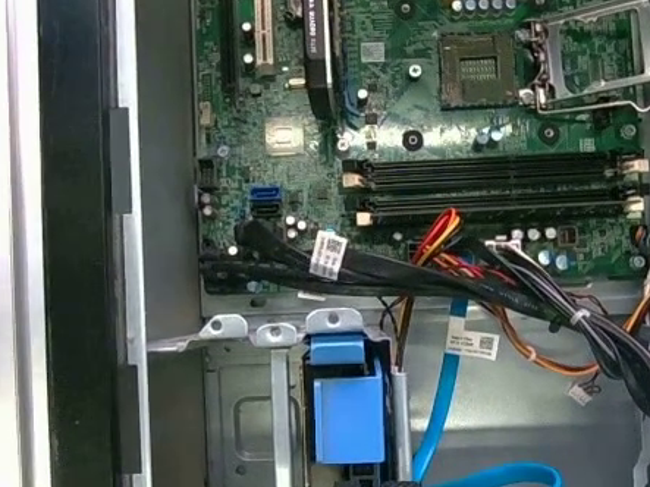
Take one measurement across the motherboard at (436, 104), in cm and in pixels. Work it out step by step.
Physical size ≈ 23.1 cm
Opposite edges: (197, 104), (628, 104)
Apparent size = 628 − 197 = 431 px
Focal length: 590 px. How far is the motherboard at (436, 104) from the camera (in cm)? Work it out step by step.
Depth = focal length × physical size ÷ apparent size = 590 × 23.1 ÷ 431 = 31.6 cm
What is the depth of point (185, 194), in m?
0.291
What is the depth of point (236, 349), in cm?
33.4
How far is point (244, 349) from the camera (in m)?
0.334
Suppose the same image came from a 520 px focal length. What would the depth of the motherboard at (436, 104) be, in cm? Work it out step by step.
Depth = focal length × physical size ÷ apparent size = 520 × 23.1 ÷ 431 = 27.9 cm
